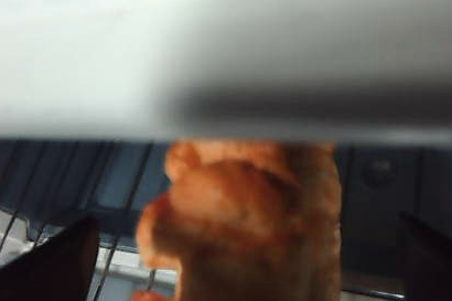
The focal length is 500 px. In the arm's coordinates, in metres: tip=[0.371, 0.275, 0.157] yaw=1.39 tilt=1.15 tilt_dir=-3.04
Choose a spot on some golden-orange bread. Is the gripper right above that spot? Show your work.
Golden-orange bread: pixel (245, 223)
Going straight down, the gripper lands at: (249, 231)
Offset right in the picture ≈ 0.012 m
Offset up in the picture ≈ -0.012 m
Picture right, in the arm's axes = (cos(yaw), sin(yaw)) = (cos(1.39), sin(1.39)) = (0.180, 0.984)
Picture up, in the arm's axes = (-sin(yaw), cos(yaw)) = (-0.984, 0.180)
Move = offset right × picture right + offset up × picture up = 0.012 × (0.180, 0.984) + (-0.012) × (-0.984, 0.180) = (0.014, 0.010) m
New position = tip + move = (0.371, 0.275) + (0.014, 0.010) = (0.385, 0.285) m
Distance to move = √(0.014² + 0.010²) = 0.017 m
Lined up (within 0.02 m)? 0.017 < 0.02, so yes
